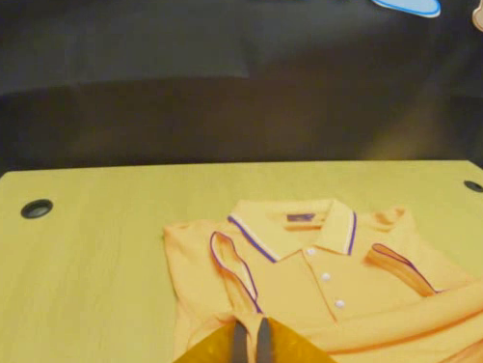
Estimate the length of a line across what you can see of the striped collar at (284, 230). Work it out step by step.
True span ≈ 15.6 cm
Endpoints: (242, 232), (355, 229)
Apparent span = √((355 − 242)² + (232 − 229)²) = 113 px
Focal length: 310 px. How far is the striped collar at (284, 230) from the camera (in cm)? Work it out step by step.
Distance = focal length × true span ÷ apparent span = 310 × 15.6 ÷ 113 = 42.8 cm
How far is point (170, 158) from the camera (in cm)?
58.1
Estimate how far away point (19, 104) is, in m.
0.471
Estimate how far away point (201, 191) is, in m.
0.501
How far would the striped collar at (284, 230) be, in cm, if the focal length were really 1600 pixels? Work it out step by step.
Distance = focal length × true span ÷ apparent span = 1600 × 15.6 ÷ 113 = 220.9 cm
